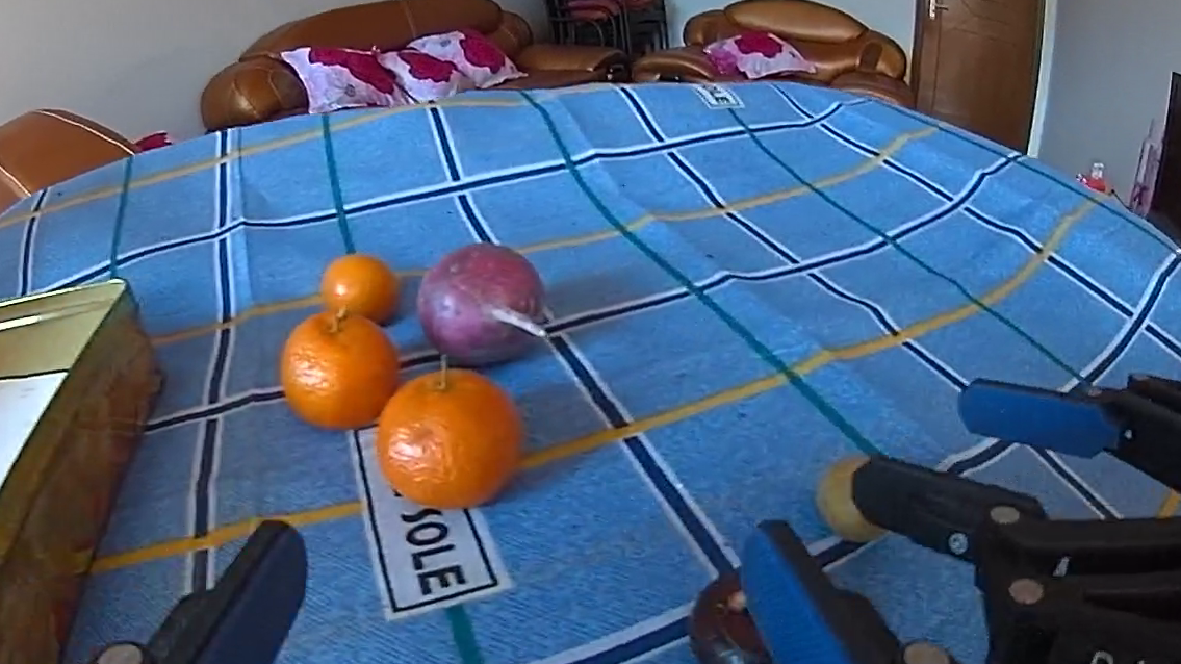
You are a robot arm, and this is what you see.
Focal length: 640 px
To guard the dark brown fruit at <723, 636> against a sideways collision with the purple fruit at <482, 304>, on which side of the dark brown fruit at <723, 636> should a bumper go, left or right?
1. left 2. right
1
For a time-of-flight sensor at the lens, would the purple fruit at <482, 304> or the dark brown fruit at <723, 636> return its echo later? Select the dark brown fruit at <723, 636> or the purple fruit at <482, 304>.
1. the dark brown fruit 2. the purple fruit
2
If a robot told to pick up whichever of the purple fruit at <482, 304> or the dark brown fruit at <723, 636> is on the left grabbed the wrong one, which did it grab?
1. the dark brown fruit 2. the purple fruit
1
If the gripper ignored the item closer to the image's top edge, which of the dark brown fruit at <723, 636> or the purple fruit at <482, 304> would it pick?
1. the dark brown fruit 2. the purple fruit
1
